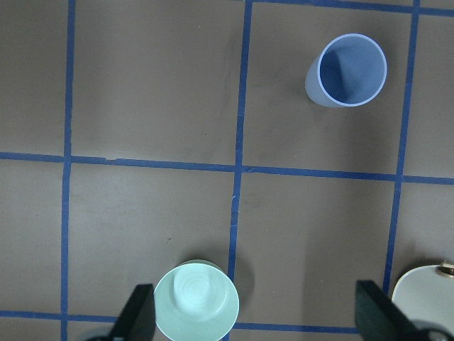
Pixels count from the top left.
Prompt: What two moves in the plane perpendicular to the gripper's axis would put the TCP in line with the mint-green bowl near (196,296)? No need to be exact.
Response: left 6cm, then down 16cm

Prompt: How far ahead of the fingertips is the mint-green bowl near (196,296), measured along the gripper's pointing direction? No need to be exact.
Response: approx. 31cm

